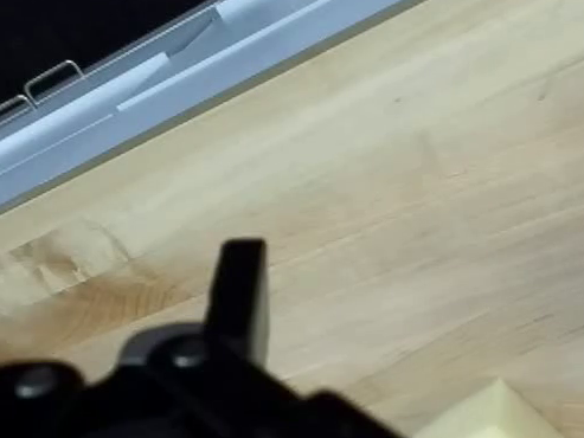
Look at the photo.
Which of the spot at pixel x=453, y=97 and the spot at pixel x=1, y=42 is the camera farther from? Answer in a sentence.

That's the spot at pixel x=1, y=42.

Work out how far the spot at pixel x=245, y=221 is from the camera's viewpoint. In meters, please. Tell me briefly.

Roughly 0.558 metres from the viewpoint.

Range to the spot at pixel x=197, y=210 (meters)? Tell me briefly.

About 0.562 metres.

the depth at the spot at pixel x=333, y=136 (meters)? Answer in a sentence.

That's 0.514 metres.

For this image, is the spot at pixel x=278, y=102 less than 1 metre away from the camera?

Yes

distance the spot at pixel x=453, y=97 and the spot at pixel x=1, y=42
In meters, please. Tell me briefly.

Approximately 1.236 metres.

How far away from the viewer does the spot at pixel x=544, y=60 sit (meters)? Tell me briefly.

0.463 metres or so.

